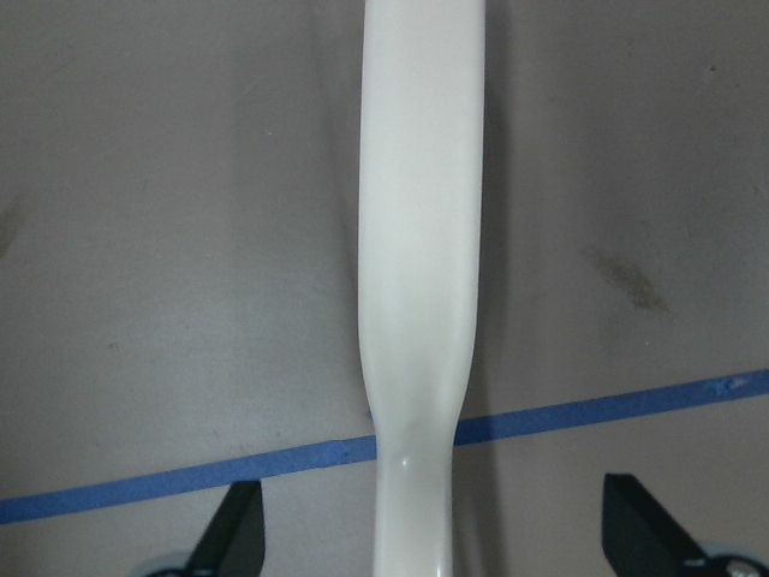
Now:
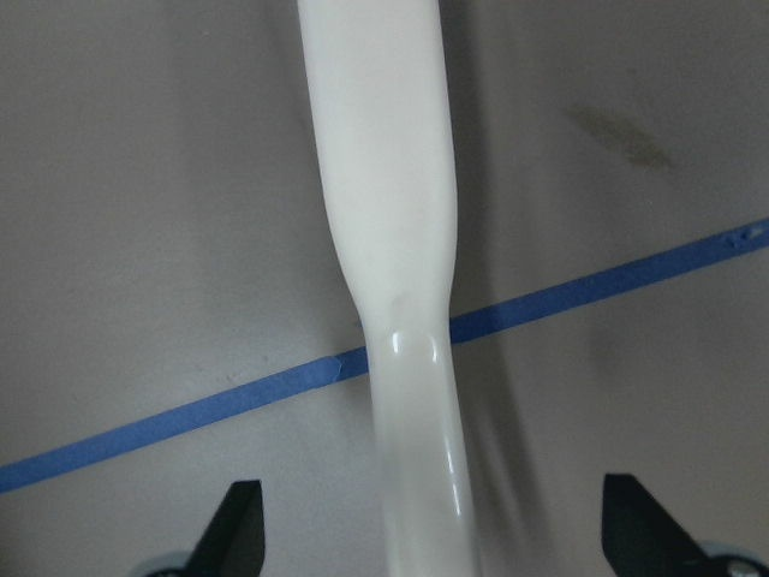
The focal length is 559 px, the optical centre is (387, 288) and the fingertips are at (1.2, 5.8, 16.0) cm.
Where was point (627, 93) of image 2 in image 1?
[638, 242]
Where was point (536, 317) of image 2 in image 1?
[529, 432]
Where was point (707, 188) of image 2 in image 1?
[699, 337]
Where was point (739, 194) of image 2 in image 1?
[728, 346]
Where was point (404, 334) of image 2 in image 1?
[413, 458]
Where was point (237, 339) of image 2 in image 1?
[255, 412]
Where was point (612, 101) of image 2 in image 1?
[623, 247]
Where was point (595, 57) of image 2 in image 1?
[613, 205]
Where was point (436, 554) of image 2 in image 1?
out of view
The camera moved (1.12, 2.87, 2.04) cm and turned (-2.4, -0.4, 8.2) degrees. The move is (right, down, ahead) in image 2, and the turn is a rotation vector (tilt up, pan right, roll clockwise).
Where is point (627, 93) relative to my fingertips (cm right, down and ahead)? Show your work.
Same point in image 1: (638, 242)
Lens distortion: small
Without the rotation = (638, 242) rotated by (2.4, 0.4, -8.2) degrees = (633, 182)
Parallax in y = 182 - 93 = 89 px
Pixels from centre = 182 - 288 = -106 px
Depth = (focal length * move down - pixels from centre * move ahead) / parallax = (559 * 2.87 - (-106) * 2.04) / 89 = (1604.33 - (-216.24)) / 89 = 1820.57 / 89 = 20.5 cm
Right of the camera = (x - centre x) * depth / focal length = (627 - 387) * 20.5 / 559 = 8.8 cm
Down from the camera = (y - centre y) * depth / focal length = (93 - 288) * 20.5 / 559 = -7.2 cm
From the fingertips = (right, down, depth) - fingertips = (8.8, -7.2, 20.5) - (1.2, 5.8, 16.0) = (7.6, -13.0, 4.5) cm
Between the fingers? no
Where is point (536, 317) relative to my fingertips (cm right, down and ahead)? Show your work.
Same point in image 1: (529, 432)
Lens distortion: small
Without the rotation = (529, 432) rotated by (2.4, 0.4, -8.2) degrees = (549, 386)
Parallax in y = 386 - 317 = 69 px
Pixels from centre = 386 - 288 = 98 px
Depth = (focal length * move down - pixels from centre * move ahead) / parallax = (559 * 2.87 - 98 * 2.04) / 69 = (1604.33 - 199.92) / 69 = 1404.41 / 69 = 20.4 cm
Right of the camera = (x - centre x) * depth / focal length = (536 - 387) * 20.4 / 559 = 5.4 cm
Down from the camera = (y - centre y) * depth / focal length = (317 - 288) * 20.4 / 559 = 1.1 cm
From the fingertips = (right, down, depth) - fingertips = (5.4, 1.1, 20.4) - (1.2, 5.8, 16.0) = (4.2, -4.7, 4.4) cm
Between the fingers? no
